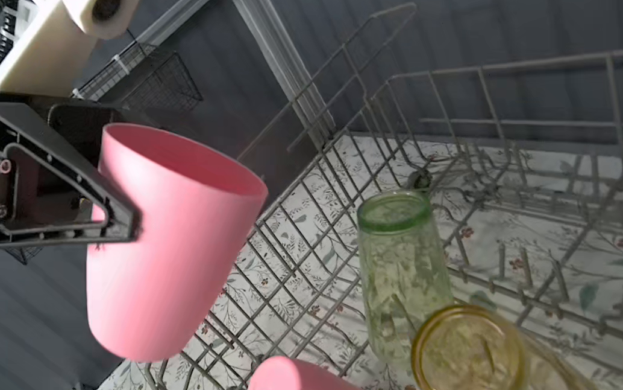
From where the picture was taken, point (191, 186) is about 165 mm away.
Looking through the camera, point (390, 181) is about 703 mm away.
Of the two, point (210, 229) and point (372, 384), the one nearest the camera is point (210, 229).
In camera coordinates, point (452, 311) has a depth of 259 mm.
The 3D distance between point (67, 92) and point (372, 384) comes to 400 mm.
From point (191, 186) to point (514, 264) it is 420 mm.
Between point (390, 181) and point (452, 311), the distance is 453 mm.
